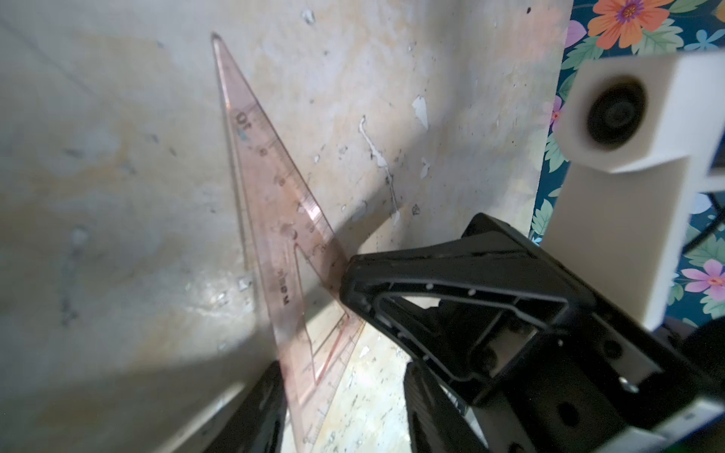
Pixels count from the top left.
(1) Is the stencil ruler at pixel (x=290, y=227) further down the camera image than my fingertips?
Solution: no
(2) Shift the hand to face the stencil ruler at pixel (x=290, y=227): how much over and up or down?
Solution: 2.1 centimetres to the left, then 4.9 centimetres up
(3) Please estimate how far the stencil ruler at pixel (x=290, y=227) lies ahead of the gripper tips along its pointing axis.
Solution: about 1.6 centimetres
